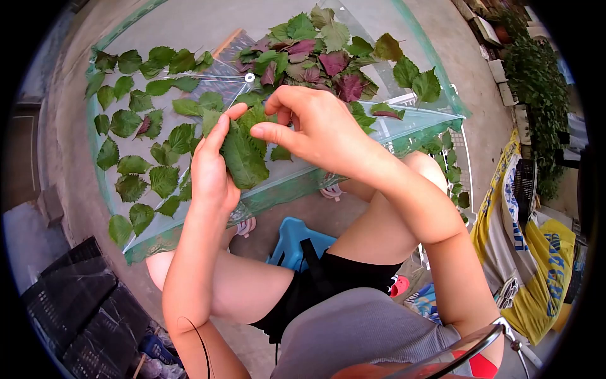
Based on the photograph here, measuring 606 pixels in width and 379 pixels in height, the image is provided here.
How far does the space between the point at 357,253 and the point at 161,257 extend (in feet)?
1.260

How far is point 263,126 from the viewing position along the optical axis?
0.190 meters

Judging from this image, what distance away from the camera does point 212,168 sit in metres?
0.190

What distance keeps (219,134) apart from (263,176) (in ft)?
0.255

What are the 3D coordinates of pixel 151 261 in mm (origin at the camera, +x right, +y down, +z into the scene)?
(-254, 118, 245)

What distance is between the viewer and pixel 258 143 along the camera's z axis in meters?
0.226

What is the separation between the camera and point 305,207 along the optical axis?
79.5 cm

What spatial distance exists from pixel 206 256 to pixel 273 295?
0.804 feet

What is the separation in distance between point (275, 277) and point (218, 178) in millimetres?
319

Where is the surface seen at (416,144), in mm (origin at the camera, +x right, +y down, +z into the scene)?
(405, -168, 564)

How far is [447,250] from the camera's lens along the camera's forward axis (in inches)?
8.67

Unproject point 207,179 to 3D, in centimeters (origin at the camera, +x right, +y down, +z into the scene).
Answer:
(-9.7, -1.4, 18.9)

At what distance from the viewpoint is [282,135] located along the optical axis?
18.9 centimetres

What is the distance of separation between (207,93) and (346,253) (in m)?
0.510

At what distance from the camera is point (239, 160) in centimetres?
23.7

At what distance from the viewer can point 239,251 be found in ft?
2.567

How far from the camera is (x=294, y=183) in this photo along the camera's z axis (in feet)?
0.856

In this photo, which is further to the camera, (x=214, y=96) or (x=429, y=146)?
(x=429, y=146)

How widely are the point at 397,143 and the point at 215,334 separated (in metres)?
0.422
